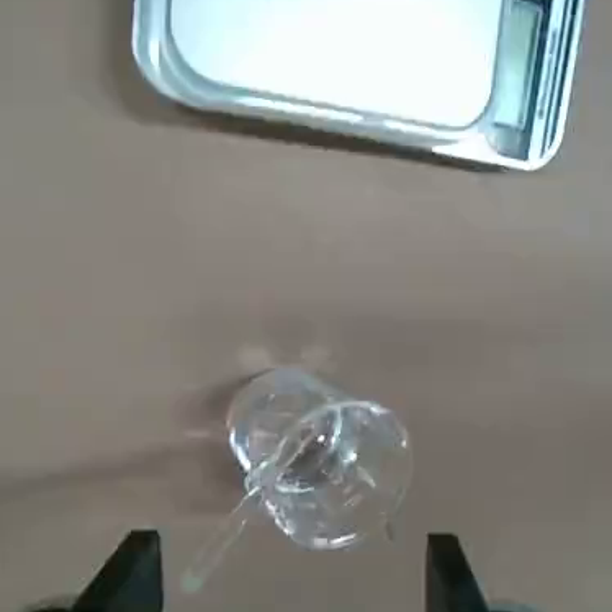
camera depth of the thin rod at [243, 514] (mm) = 300
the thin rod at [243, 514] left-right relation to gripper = left
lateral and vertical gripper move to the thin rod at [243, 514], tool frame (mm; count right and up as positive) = (-35, -45)
